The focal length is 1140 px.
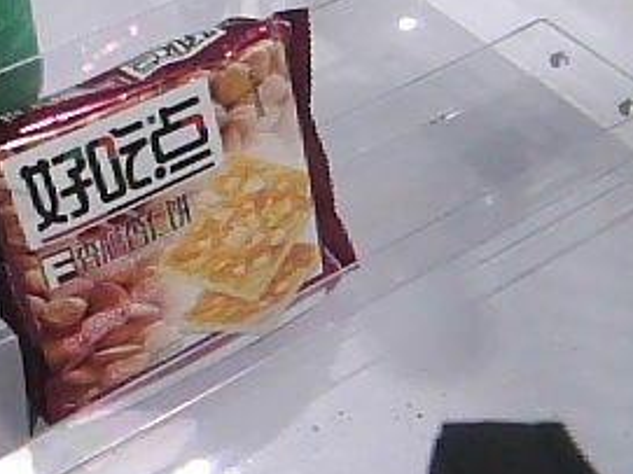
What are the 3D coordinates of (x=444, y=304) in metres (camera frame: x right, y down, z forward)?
(0.054, 0.029, 0.492)

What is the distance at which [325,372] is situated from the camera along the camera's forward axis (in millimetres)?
465

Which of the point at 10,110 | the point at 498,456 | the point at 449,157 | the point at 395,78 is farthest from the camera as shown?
the point at 395,78

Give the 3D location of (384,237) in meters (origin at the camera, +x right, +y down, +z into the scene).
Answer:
(0.030, 0.000, 0.517)

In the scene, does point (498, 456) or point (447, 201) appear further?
point (447, 201)

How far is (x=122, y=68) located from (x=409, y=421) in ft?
0.574

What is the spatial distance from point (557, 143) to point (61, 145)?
27.6 centimetres

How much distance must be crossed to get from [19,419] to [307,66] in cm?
17.7

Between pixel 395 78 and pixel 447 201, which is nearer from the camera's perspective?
pixel 447 201

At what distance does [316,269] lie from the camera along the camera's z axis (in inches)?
18.27

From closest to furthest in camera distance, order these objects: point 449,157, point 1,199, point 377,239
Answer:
point 1,199
point 377,239
point 449,157

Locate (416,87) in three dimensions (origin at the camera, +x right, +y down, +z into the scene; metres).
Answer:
(0.051, -0.076, 0.590)

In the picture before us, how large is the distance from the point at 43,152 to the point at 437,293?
0.643ft

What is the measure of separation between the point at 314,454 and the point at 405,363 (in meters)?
0.058

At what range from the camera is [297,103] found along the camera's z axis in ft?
1.408

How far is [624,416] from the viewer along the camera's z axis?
457mm

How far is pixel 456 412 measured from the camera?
455 mm

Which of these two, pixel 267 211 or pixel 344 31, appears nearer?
pixel 267 211

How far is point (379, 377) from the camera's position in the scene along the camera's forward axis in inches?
18.32

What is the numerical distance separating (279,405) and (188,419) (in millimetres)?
36

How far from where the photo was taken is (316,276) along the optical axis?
1.528ft

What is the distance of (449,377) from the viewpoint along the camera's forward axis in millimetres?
467

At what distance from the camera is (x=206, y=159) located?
40.8cm
